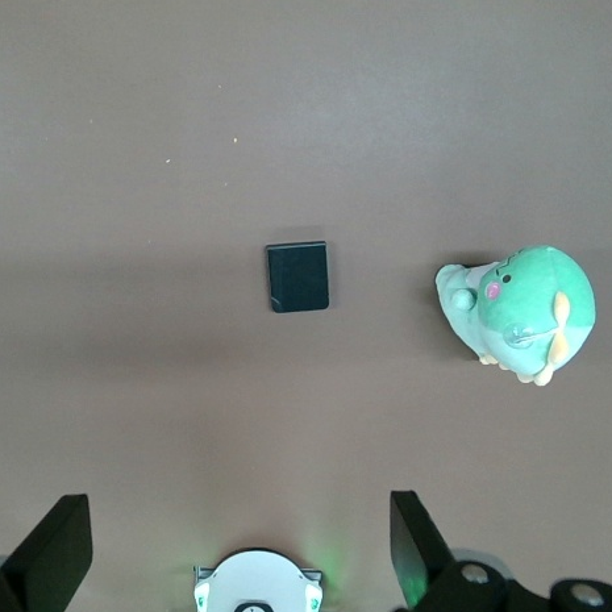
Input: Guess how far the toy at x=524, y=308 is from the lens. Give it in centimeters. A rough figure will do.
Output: about 46cm
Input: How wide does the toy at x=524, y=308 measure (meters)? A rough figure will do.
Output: about 0.15m
